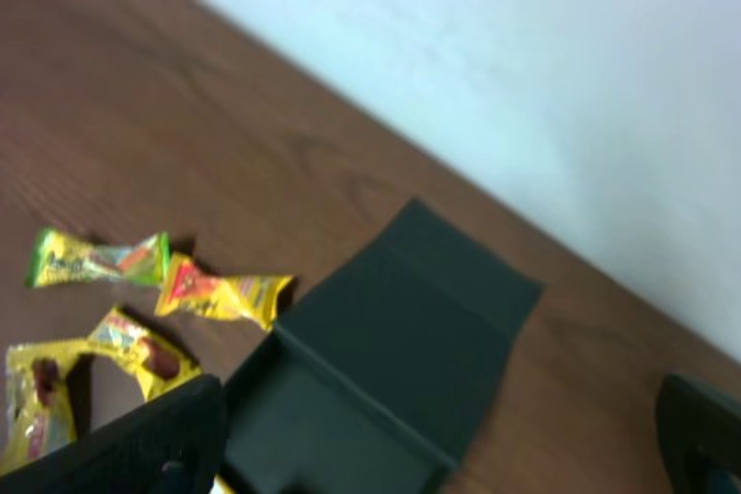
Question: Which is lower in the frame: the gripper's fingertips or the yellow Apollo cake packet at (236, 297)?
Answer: the gripper's fingertips

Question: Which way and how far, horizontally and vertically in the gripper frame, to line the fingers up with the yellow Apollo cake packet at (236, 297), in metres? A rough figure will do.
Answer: 0.20 m to the left, 0.16 m down

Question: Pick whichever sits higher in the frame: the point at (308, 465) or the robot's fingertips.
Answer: the robot's fingertips

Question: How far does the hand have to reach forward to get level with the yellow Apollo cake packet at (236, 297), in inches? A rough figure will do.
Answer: 12 in

